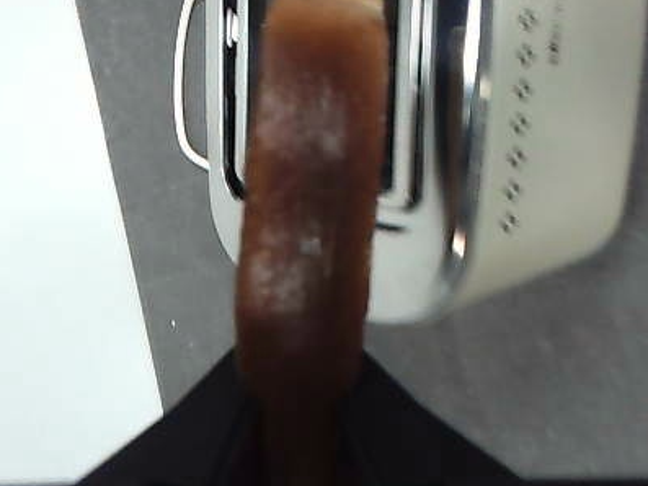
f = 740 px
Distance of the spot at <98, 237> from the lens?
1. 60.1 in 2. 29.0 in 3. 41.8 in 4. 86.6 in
2
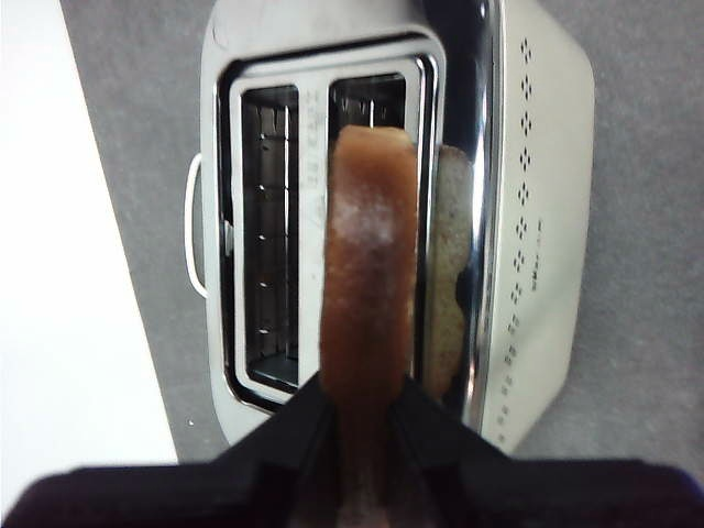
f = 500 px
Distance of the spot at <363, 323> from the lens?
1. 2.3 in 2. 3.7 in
2
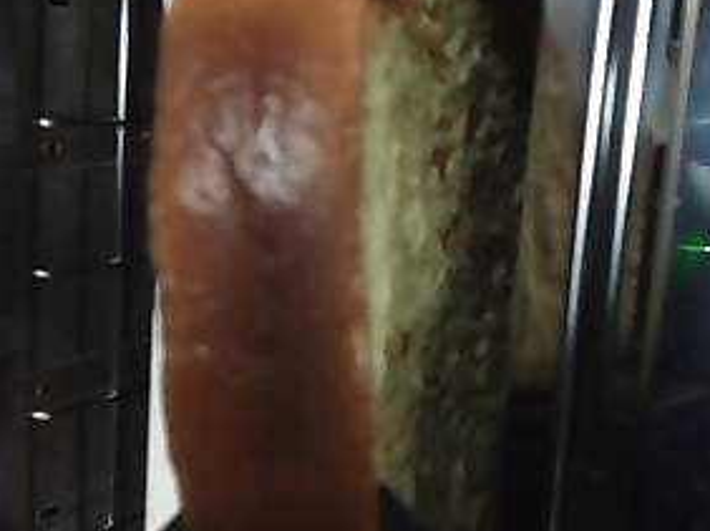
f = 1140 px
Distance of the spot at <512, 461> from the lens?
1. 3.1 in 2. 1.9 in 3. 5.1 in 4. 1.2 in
3
